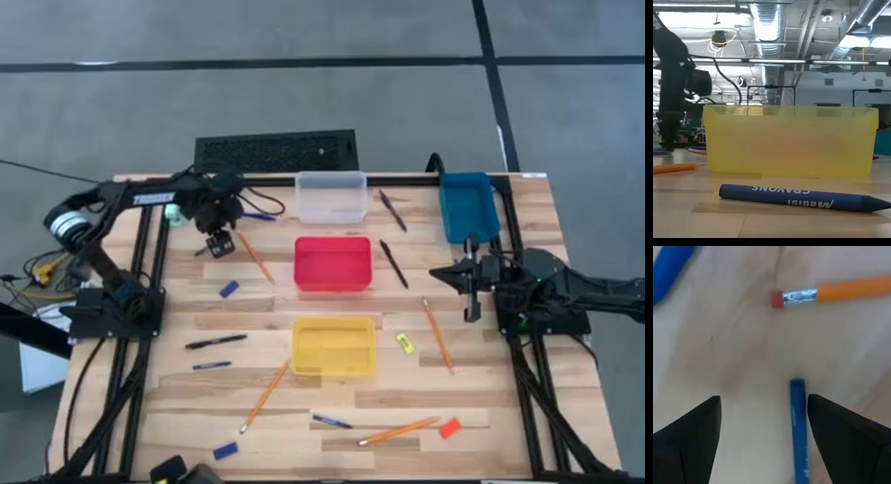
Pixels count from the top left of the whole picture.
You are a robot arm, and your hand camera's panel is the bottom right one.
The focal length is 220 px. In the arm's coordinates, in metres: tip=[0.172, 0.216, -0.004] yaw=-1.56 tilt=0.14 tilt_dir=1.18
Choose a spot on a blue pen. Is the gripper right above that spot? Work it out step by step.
Blue pen: at (797, 425)
Where the gripper would land: (764, 400)
Offset right in the picture ≈ 0.019 m
Offset up in the picture ≈ -0.013 m
Picture right, in the arm's axes = (cos(yaw), sin(yaw)) = (cos(-1.56), sin(-1.56)) = (0.011, -1.000)
Picture up, in the arm's axes = (-sin(yaw), cos(yaw)) = (1.000, 0.011)
Move = offset right × picture right + offset up × picture up = 0.019 × (0.011, -1.000) + (-0.013) × (1.000, 0.011) = (-0.013, -0.019) m
Goal = tip + move = (0.172, 0.216) + (-0.013, -0.019) = (0.159, 0.197) m
Distance to move = √((-0.013)² + (-0.019)²) = 0.023 m
Lined up (within 0.02 m)? 0.023 ≥ 0.02, so no
